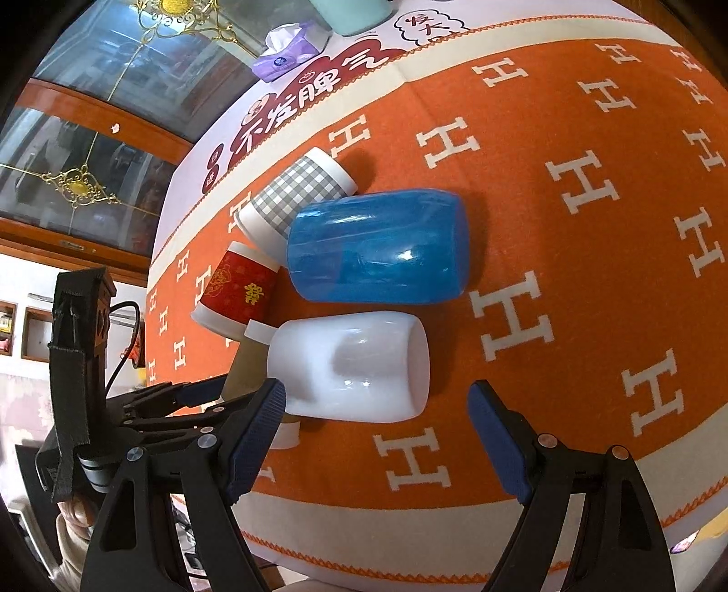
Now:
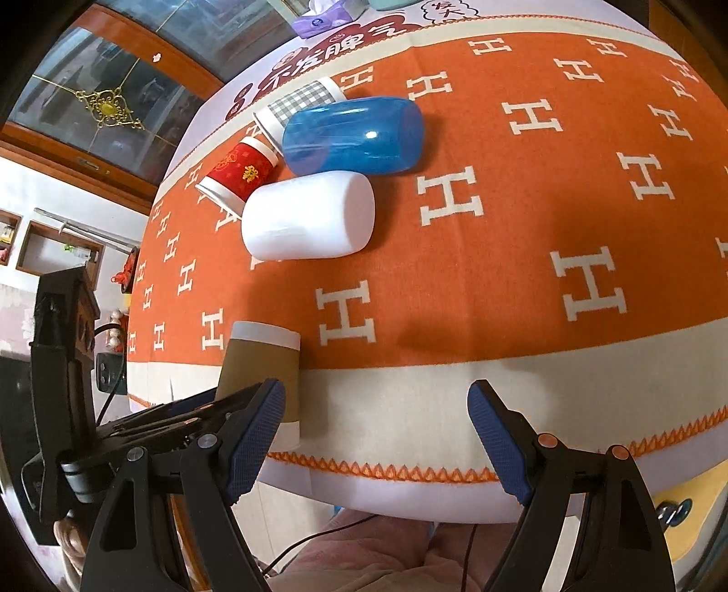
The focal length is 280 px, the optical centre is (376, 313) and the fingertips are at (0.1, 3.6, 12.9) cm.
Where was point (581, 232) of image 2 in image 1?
[650, 339]
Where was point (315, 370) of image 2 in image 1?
[386, 510]
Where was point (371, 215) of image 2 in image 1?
[426, 361]
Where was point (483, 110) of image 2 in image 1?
[527, 177]
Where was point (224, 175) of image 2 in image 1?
[221, 302]
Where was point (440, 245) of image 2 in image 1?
[511, 385]
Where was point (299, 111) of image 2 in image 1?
[297, 210]
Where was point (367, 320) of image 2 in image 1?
[440, 467]
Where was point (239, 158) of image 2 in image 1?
[234, 276]
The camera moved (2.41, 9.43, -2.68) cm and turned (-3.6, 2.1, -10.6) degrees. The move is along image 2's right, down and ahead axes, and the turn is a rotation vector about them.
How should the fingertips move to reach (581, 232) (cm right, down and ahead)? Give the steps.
In image 1: (650, 339)
Lens distortion: too large to triangulate
Depth ≈ 14.4 cm
Right of the camera ≈ 13.7 cm
Down from the camera ≈ -5.4 cm
From the fingertips = (right, down, depth) − fingertips = (13.7, -5.4, 14.4) − (0.1, 3.6, 12.9) = (13.6, -9.0, 1.5) cm
Between the fingers? no
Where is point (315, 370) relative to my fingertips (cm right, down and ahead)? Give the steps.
In image 1: (386, 510)
Lens distortion: too large to triangulate
Depth ≈ 21.1 cm
Right of the camera ≈ -4.8 cm
Down from the camera ≈ 4.5 cm
From the fingertips = (right, down, depth) − fingertips = (-4.8, 4.5, 21.1) − (0.1, 3.6, 12.9) = (-4.9, 0.9, 8.2) cm
Between the fingers? no
